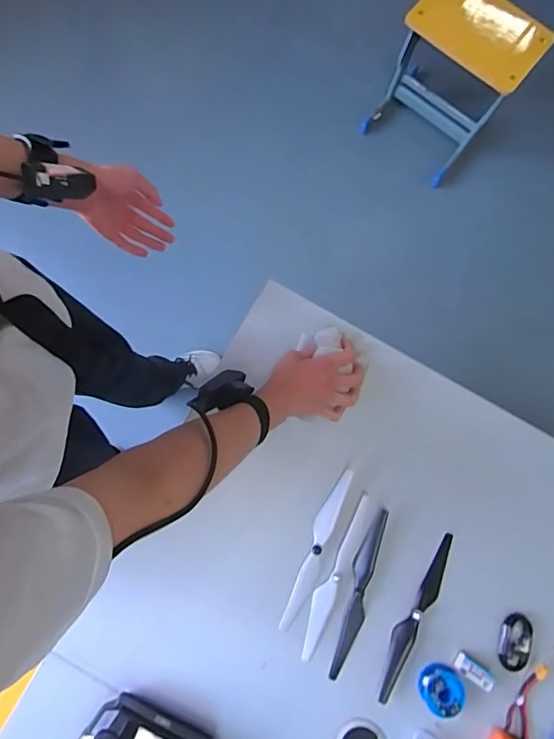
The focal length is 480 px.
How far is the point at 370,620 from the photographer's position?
690 mm

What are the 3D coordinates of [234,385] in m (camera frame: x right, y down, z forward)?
(-0.051, 0.017, 0.574)

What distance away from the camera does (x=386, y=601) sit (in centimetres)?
69.9

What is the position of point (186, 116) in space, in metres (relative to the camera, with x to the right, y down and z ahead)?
(-0.383, -1.075, 1.978)

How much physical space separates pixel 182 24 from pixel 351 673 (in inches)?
88.93

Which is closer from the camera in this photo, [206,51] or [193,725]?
[193,725]

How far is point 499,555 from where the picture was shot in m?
0.720

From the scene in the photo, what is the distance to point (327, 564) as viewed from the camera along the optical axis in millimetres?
695

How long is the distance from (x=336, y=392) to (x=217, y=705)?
445 millimetres

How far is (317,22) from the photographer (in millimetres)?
1919

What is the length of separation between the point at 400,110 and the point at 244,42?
83.4cm

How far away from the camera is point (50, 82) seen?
1.840 meters

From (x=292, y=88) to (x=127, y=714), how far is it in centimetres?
213.0

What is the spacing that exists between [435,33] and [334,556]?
1.291 metres

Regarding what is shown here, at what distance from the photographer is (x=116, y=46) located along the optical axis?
1856mm

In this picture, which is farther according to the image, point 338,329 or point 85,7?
point 85,7

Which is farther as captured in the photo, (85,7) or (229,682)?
(85,7)

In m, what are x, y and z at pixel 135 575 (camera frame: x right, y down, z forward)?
(-0.205, 0.294, 0.713)

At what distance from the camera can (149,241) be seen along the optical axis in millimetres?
690

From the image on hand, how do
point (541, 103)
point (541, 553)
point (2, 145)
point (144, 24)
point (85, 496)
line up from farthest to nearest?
point (144, 24), point (541, 103), point (541, 553), point (2, 145), point (85, 496)

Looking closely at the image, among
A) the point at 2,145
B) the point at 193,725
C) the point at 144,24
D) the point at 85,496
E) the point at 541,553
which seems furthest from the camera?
the point at 144,24

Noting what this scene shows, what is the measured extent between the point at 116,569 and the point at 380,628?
38.0 centimetres

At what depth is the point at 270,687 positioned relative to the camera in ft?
2.227
